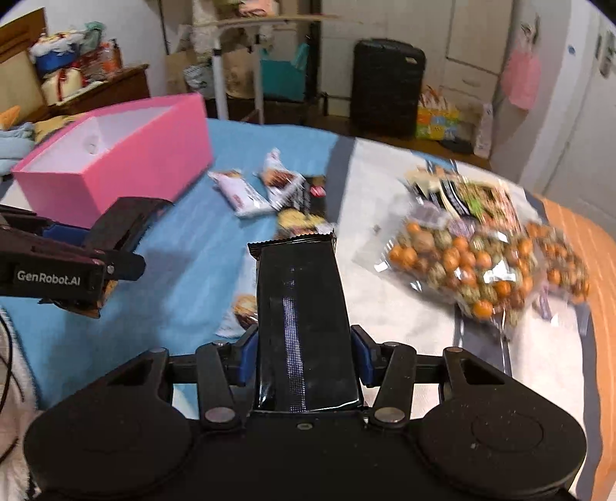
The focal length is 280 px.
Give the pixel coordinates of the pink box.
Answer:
[115, 169]

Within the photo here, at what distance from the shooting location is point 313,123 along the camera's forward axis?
4.910 ft

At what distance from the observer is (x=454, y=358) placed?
0.268 ft

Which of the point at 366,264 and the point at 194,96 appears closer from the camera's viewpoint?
the point at 366,264

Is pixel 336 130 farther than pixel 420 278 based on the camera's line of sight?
Yes

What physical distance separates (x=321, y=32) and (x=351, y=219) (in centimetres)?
148.9

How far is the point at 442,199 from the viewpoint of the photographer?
28.3cm

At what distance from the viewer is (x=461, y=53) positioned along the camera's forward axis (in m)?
1.067

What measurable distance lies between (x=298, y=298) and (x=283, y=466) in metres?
0.104

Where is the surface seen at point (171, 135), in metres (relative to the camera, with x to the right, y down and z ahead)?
(-0.156, -0.157, 0.288)

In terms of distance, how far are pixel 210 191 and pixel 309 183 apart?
13.3 centimetres

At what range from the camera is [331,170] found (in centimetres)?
38.3

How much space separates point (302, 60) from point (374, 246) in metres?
1.404

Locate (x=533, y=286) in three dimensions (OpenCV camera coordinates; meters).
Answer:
(0.205, 0.016, 0.196)

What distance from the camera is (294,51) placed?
4.464 feet

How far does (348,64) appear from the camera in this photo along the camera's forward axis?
4.263ft

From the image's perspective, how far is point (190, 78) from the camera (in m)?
1.276

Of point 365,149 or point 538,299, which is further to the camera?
point 365,149
